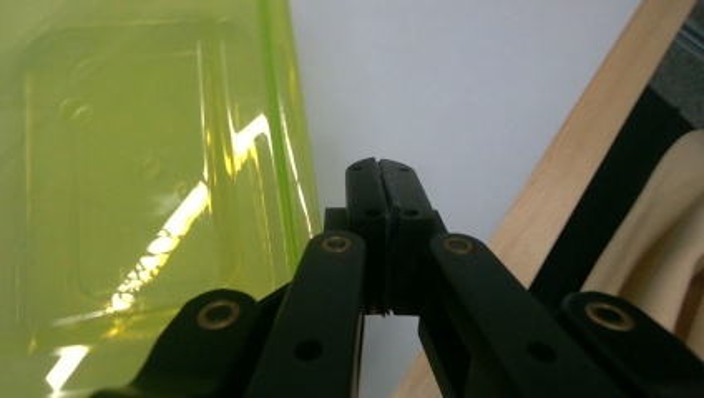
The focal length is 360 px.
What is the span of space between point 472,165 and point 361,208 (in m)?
0.083

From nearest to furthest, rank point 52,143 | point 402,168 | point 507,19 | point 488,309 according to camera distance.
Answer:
point 488,309 → point 402,168 → point 52,143 → point 507,19

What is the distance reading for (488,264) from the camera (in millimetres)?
70

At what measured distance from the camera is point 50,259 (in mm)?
127

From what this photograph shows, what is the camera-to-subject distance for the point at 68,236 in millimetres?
129

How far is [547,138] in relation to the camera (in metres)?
0.160

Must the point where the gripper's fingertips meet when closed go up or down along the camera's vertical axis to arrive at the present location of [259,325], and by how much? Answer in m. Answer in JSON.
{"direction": "down", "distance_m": 0.026}

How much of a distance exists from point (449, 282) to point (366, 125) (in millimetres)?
96

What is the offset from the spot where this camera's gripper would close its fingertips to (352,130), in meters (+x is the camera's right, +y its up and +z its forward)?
(-0.004, 0.024, 0.040)

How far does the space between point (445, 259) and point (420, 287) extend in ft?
0.050

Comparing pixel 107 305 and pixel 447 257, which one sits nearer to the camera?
pixel 447 257

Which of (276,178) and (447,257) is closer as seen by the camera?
(447,257)

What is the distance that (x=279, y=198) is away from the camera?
5.56 inches

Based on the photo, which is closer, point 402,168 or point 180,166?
point 402,168

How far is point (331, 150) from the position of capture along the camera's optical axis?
0.145 m

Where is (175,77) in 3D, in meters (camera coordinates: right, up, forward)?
(-0.073, 0.051, 0.148)

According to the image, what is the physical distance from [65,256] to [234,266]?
0.059 metres

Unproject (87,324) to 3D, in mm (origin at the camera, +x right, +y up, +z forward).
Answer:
(-92, -43, 123)

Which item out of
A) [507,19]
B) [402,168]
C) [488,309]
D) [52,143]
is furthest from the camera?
[507,19]

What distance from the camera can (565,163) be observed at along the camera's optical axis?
159 millimetres

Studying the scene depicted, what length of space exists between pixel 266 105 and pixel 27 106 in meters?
0.090

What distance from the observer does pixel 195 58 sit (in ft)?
0.497

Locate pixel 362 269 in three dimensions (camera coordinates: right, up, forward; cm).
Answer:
(0.2, -1.3, 6.9)

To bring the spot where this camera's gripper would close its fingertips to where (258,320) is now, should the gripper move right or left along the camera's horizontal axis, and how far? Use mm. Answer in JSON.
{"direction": "left", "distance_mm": 21}

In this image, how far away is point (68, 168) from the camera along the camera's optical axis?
0.135 meters

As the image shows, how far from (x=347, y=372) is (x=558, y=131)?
0.517 feet

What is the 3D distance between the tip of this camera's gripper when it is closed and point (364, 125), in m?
0.049
